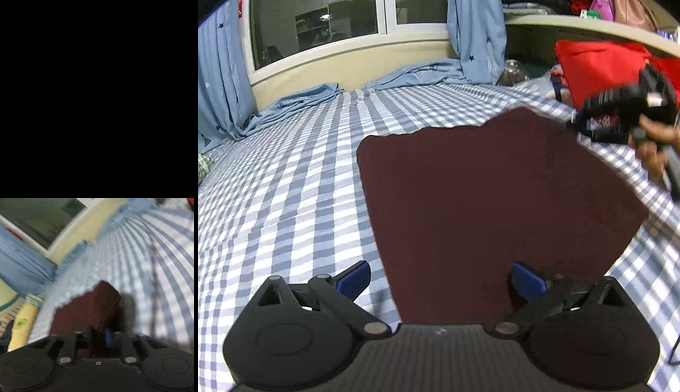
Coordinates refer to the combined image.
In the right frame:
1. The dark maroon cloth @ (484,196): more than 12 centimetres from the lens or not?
Yes.
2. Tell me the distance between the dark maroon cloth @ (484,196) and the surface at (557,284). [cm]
13.9 centimetres.
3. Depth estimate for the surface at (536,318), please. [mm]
61 millimetres.
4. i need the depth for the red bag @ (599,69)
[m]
0.369 metres.
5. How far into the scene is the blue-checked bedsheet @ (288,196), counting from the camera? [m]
0.314 metres.
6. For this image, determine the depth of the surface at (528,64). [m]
0.913 metres.
